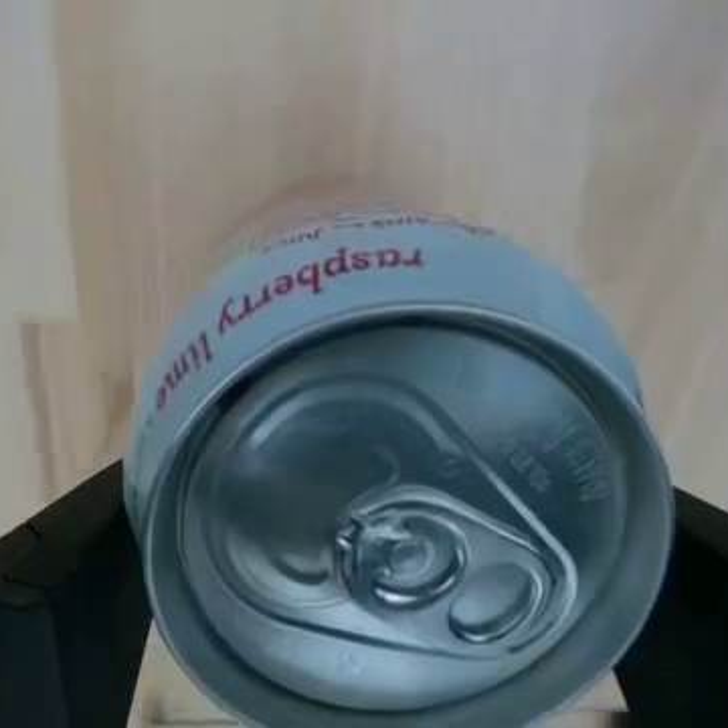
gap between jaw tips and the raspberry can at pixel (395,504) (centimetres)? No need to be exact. 3 cm
